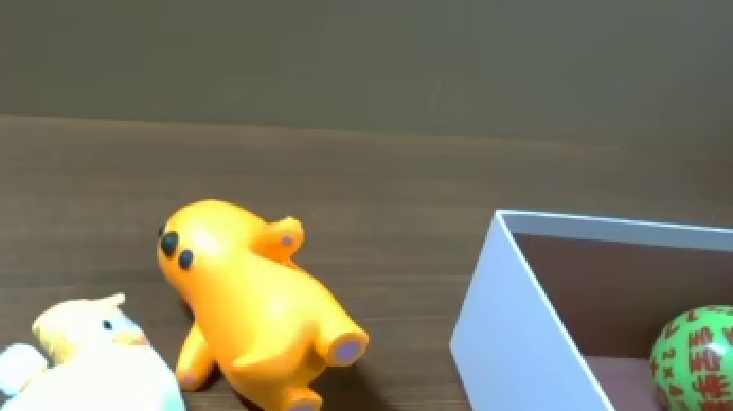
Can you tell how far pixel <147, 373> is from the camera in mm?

243

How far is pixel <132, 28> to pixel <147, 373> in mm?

387

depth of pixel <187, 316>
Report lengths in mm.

378

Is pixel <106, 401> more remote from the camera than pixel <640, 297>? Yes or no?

No.

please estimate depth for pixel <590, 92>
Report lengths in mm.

702

